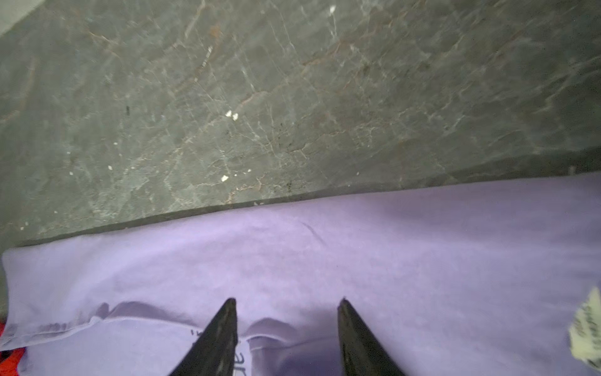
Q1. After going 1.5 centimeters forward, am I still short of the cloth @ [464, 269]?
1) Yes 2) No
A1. 1)

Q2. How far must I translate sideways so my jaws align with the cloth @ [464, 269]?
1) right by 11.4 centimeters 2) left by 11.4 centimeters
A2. 1)

